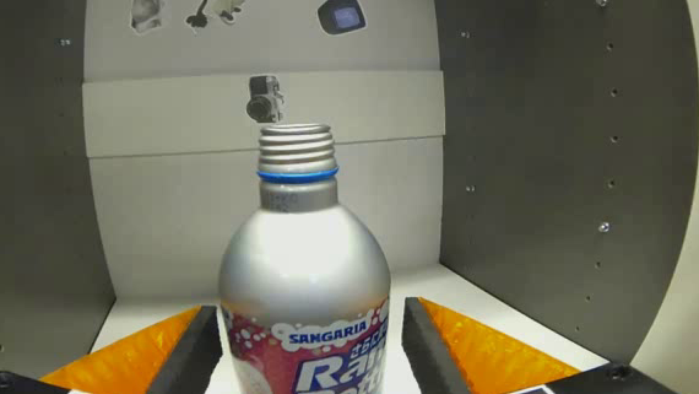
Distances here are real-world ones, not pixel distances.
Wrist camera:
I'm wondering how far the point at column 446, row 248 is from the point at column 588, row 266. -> 199 mm
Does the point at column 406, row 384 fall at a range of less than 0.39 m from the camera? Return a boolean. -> True
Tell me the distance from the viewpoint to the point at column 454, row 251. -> 419 mm
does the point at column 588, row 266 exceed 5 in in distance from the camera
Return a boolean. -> True
